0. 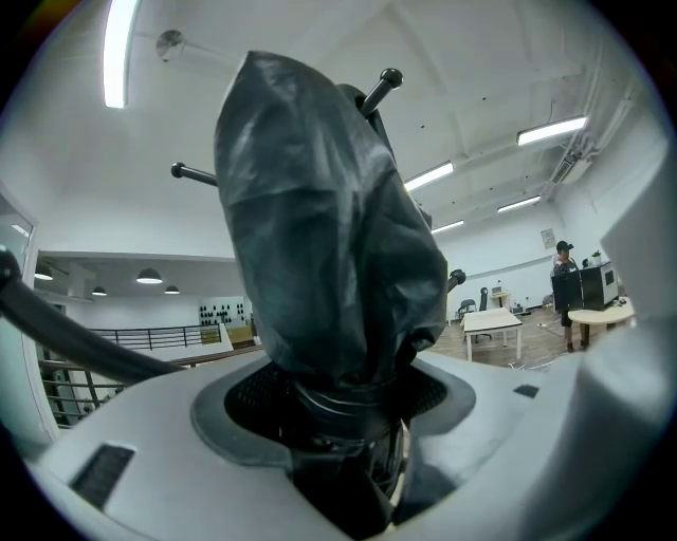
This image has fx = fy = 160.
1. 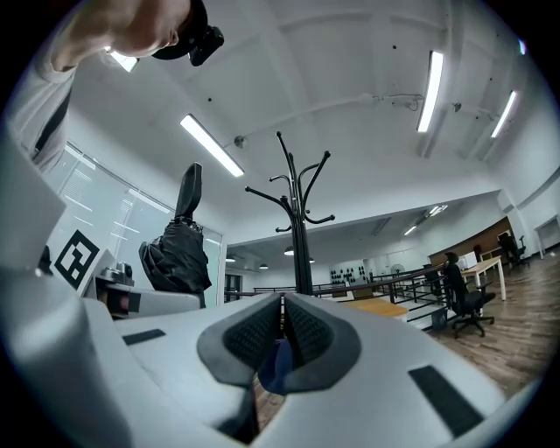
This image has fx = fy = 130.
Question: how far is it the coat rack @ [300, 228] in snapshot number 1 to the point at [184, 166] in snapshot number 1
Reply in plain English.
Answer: Roughly 3.51 m in a straight line.

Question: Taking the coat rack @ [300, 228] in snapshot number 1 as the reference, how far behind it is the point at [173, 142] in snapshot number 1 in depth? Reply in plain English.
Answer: by 1.58 m

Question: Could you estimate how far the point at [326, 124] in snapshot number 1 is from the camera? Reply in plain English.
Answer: The camera is 2.17 m from the point at [326, 124] in snapshot number 1.

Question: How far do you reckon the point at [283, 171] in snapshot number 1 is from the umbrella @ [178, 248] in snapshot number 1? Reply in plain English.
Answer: Looks like 3.34 m.

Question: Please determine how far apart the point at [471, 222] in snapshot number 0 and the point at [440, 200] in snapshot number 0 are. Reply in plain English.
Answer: Approximately 2.07 m.

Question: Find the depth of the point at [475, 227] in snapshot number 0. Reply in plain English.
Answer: That's 4.31 m.

